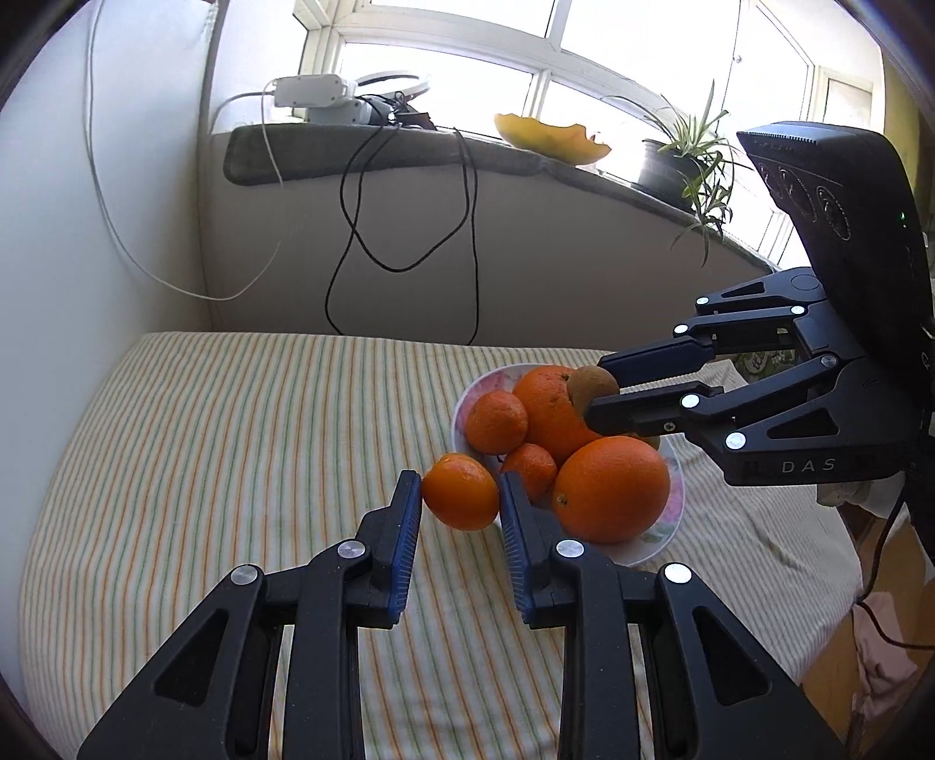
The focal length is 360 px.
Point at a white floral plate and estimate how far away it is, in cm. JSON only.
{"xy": [644, 547], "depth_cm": 17.9}
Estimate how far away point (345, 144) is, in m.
0.343
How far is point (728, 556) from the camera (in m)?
0.202
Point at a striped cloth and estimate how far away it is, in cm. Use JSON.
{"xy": [219, 452], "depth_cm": 19.8}
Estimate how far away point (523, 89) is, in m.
0.886
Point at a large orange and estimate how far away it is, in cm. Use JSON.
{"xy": [612, 486], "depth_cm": 17.0}
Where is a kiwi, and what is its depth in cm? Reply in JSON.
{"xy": [589, 383], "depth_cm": 14.8}
